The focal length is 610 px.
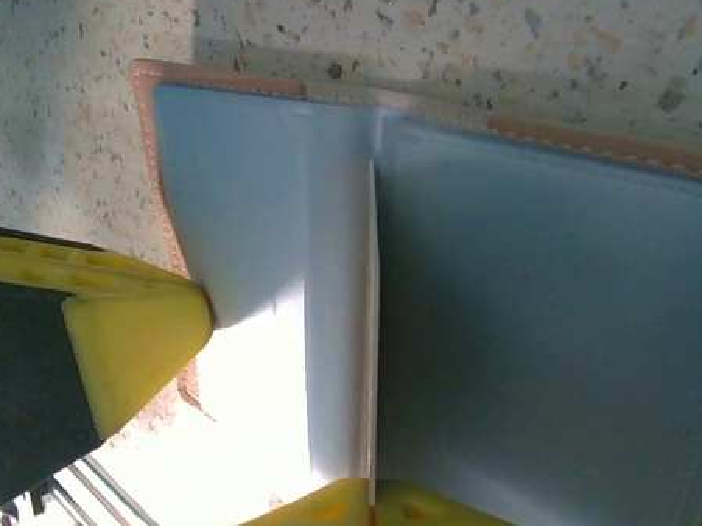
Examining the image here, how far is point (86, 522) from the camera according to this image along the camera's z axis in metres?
0.311

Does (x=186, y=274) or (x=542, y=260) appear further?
(x=186, y=274)

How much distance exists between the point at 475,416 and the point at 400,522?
4.2 centimetres

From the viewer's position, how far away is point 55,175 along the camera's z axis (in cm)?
22.4

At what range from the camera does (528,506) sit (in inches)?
4.33

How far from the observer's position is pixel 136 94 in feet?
0.564

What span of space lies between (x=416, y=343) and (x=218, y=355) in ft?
0.244

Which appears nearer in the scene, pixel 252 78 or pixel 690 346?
pixel 690 346

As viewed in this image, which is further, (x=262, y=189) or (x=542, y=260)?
(x=262, y=189)

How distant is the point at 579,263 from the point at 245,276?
0.276 feet

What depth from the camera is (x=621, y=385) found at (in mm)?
91

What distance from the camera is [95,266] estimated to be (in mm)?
158

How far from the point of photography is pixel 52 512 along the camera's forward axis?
352 millimetres

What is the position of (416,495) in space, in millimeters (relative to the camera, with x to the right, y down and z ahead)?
(9, 32, 82)

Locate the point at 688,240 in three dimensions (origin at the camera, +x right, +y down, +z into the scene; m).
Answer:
(0.046, -0.003, 0.081)

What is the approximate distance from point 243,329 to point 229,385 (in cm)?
2.4

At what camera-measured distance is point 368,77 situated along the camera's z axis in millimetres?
116

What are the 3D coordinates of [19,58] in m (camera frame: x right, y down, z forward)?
(-0.117, -0.072, 0.219)

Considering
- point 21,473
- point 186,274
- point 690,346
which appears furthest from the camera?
point 186,274

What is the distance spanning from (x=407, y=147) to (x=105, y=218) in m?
0.134

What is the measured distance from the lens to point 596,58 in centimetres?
8.7

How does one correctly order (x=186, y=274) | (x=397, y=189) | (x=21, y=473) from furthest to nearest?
(x=186, y=274) → (x=21, y=473) → (x=397, y=189)
